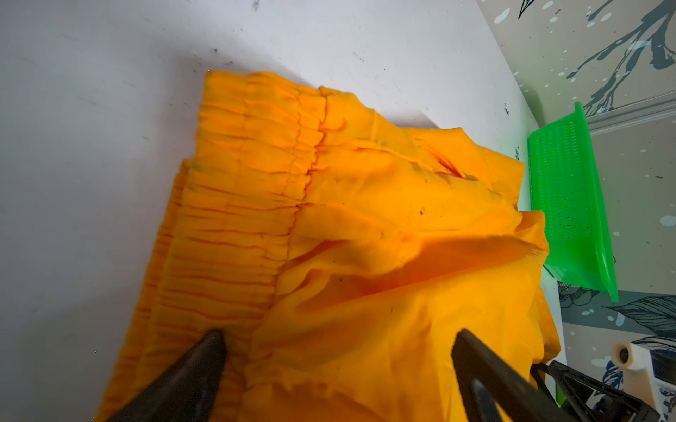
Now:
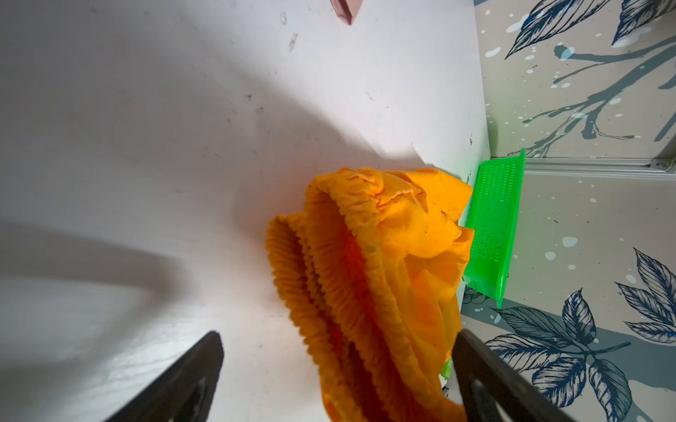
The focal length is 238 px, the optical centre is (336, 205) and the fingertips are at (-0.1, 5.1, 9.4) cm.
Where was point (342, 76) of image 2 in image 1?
[320, 33]
